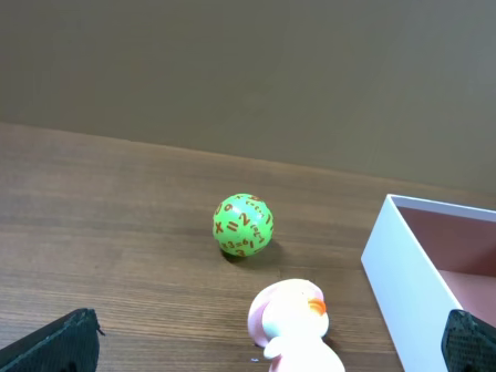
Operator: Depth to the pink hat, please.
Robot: Around 0.297 meters.
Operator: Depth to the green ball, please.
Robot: Around 0.352 meters.
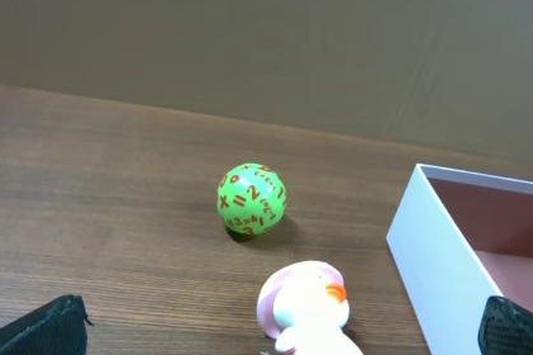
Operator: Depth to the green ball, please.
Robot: Around 0.352 meters.
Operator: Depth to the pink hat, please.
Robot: Around 0.296 meters.
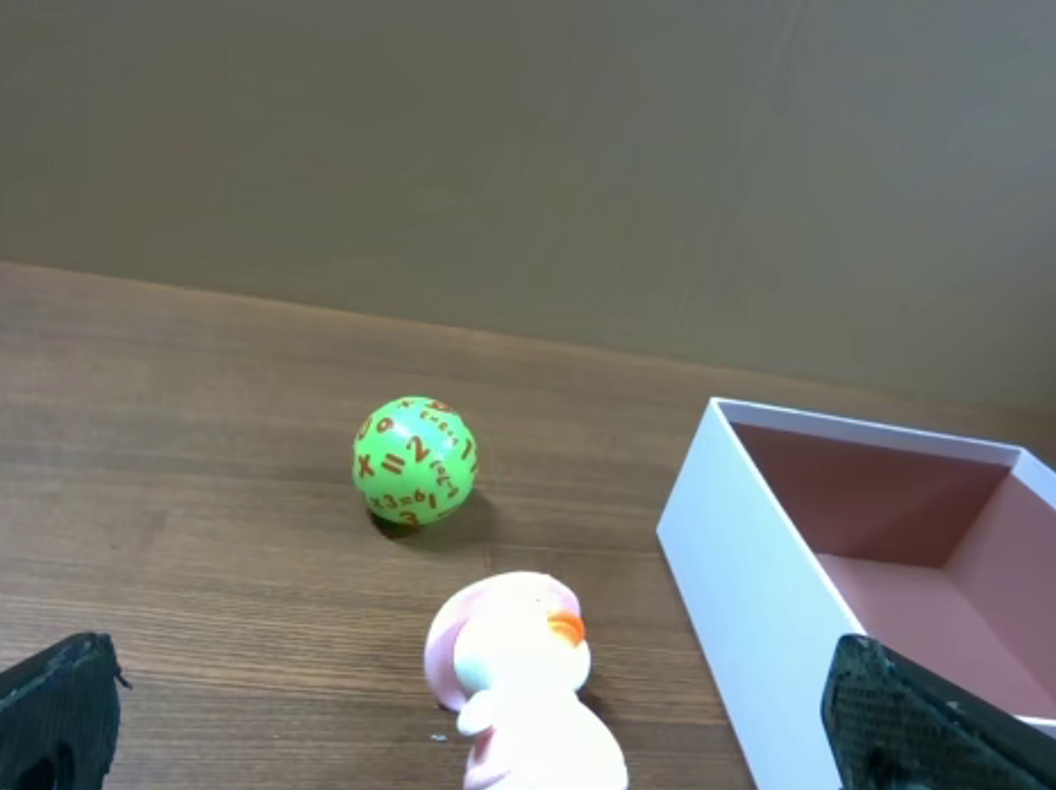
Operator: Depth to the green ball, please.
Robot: Around 0.352 meters.
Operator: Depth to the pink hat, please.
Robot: Around 0.293 meters.
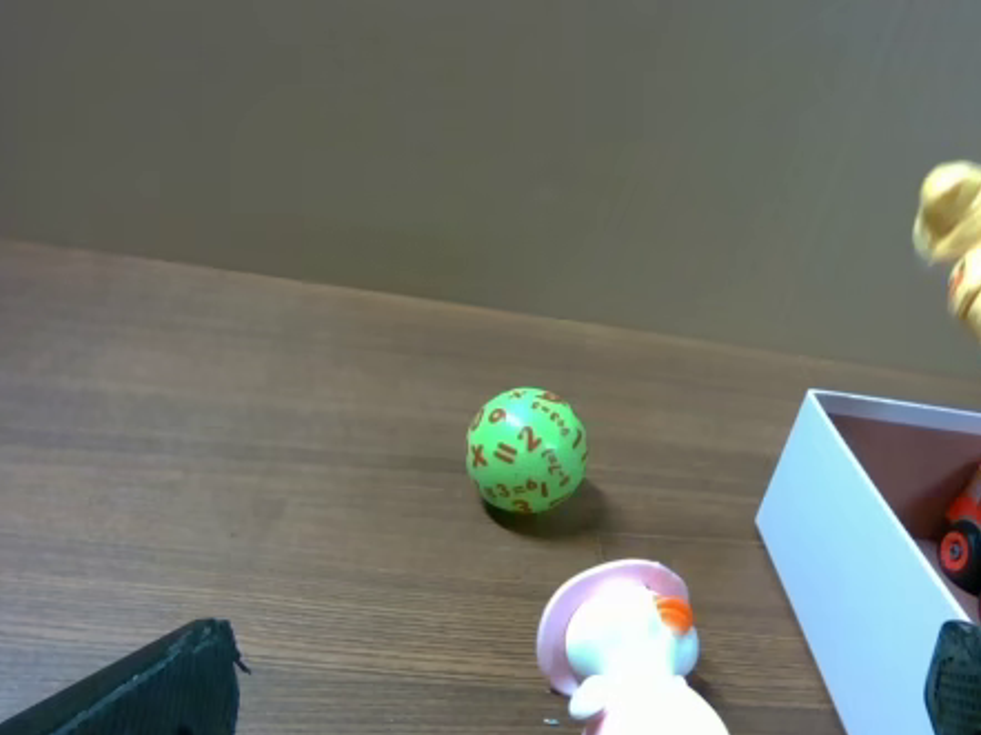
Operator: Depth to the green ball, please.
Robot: Around 0.352 meters.
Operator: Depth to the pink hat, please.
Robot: Around 0.295 meters.
